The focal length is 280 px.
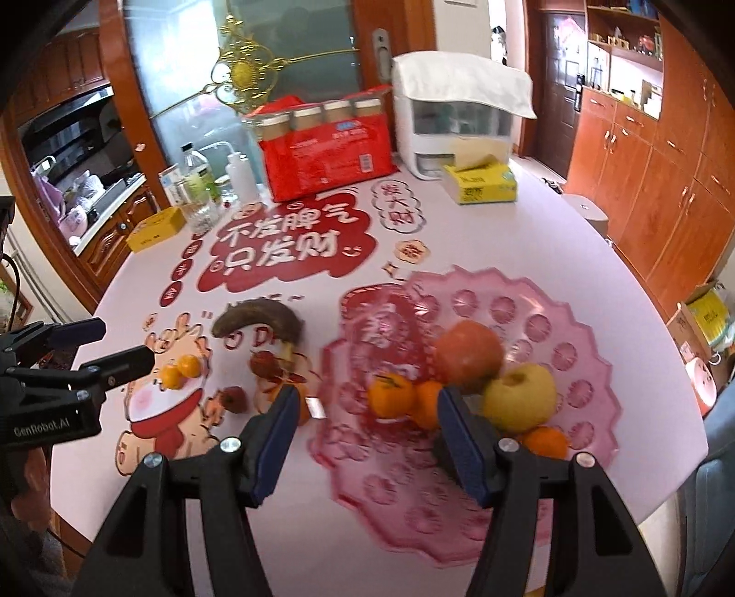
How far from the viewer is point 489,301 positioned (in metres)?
0.281

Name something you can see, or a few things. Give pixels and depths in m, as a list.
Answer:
- yellow apple (521, 397): 0.195 m
- red apple (468, 355): 0.233 m
- printed tablecloth (527, 239): 0.411 m

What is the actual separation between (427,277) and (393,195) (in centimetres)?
32.1

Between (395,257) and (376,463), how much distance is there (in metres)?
0.291

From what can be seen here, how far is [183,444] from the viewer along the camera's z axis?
25.4 centimetres

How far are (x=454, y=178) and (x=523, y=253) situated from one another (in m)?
0.201

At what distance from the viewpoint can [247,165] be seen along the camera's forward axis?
558 millimetres

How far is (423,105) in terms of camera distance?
42.2 cm

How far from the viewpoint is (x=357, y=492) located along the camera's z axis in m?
0.171

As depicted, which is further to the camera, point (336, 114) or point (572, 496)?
point (336, 114)

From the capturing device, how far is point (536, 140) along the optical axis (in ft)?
7.531

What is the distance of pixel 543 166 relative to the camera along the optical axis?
2.298 meters

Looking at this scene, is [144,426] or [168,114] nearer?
[144,426]

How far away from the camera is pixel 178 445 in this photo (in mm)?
254

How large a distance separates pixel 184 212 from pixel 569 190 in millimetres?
2422

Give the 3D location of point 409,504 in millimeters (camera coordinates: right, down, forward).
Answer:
(32, 144, 178)

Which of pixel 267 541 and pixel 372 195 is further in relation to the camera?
pixel 372 195

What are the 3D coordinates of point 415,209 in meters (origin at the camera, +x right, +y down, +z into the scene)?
(0.089, -0.200, 0.493)
